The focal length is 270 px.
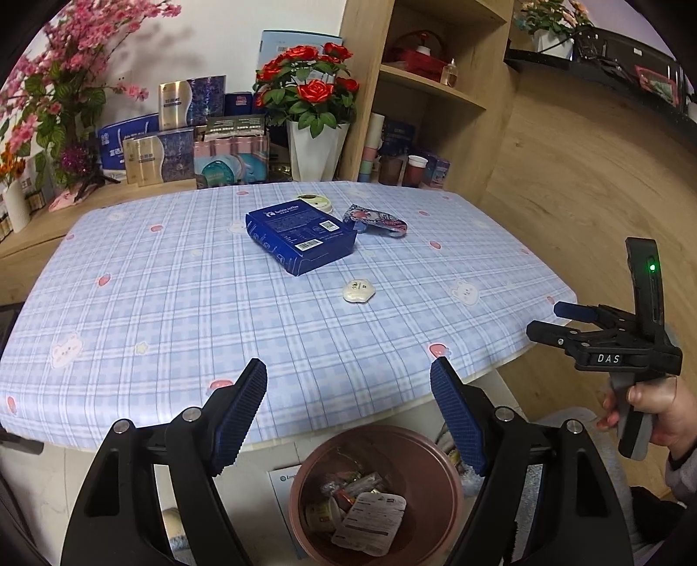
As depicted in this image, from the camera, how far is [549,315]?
0.42 meters

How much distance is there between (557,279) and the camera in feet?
1.80

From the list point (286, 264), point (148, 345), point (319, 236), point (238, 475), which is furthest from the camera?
point (238, 475)

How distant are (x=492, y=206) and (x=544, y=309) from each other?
1.915ft

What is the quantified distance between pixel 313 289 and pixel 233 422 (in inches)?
11.69

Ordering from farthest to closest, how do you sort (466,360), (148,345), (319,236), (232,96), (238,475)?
(232,96) → (238,475) → (319,236) → (466,360) → (148,345)

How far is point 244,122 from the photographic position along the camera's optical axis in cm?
65.0

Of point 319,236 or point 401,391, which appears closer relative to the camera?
point 401,391

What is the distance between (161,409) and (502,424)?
0.28 meters

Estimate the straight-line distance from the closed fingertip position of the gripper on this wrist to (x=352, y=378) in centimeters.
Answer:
15.5

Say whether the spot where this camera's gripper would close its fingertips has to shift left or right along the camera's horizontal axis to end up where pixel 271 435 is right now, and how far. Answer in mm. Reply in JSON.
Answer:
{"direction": "left", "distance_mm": 73}

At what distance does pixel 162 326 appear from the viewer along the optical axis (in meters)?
0.27

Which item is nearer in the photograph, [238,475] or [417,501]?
[417,501]

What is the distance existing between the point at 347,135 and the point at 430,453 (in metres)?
0.80

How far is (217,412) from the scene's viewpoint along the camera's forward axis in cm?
7.3

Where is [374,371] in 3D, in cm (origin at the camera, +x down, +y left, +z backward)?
(9.0, -3.1, -28.4)

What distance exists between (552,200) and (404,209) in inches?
19.99

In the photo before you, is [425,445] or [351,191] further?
[351,191]

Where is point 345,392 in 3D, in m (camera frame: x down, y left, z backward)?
(0.106, 0.001, -0.262)

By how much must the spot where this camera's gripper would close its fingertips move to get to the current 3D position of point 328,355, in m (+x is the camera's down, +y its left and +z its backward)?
(0.038, 0.020, -0.160)

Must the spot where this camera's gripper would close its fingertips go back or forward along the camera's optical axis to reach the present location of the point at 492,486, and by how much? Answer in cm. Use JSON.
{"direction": "back", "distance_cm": 8.6}

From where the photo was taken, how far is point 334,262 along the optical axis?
1.383 ft

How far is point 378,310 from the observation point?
35.8 cm

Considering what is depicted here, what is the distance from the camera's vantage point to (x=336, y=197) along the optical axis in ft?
2.04

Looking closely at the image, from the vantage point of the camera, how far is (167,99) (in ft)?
1.67

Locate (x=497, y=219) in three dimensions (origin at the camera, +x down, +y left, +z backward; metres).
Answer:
(-0.261, -0.562, -0.859)

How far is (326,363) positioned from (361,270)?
180mm
